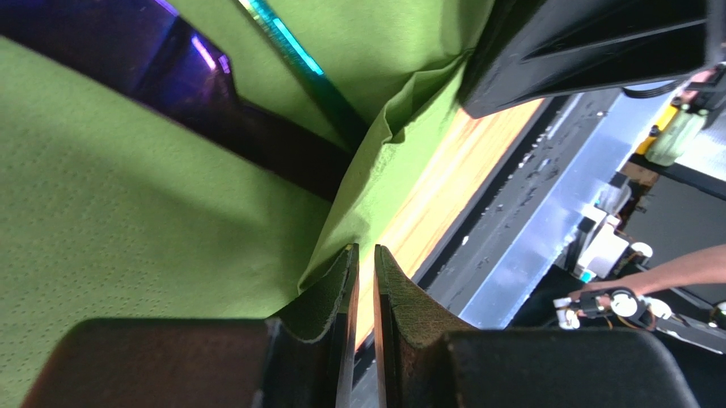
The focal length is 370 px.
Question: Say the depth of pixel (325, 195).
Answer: Pixel (325, 195) sits about 13.4 centimetres away.

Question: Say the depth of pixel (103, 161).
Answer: Pixel (103, 161) sits about 7.7 centimetres away.

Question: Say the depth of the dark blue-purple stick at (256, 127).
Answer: The dark blue-purple stick at (256, 127) sits about 9.9 centimetres away.

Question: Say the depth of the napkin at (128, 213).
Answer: The napkin at (128, 213) sits about 8.7 centimetres away.

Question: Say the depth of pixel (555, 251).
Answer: Pixel (555, 251) sits about 67.6 centimetres away.

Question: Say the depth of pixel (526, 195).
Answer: Pixel (526, 195) sits about 32.6 centimetres away.

